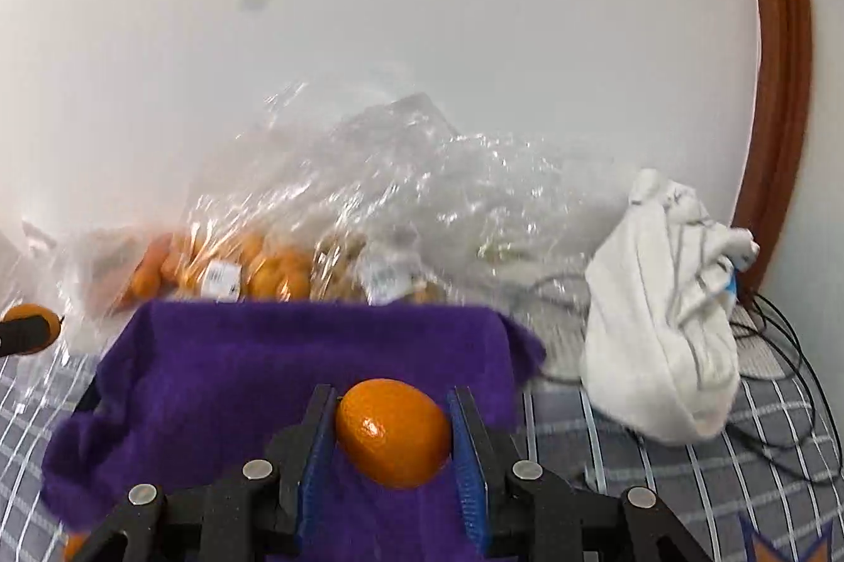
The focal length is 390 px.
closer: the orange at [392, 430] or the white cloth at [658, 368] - the orange
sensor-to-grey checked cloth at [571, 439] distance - 227 mm
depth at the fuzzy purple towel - 294 mm
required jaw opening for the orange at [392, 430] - 35 mm
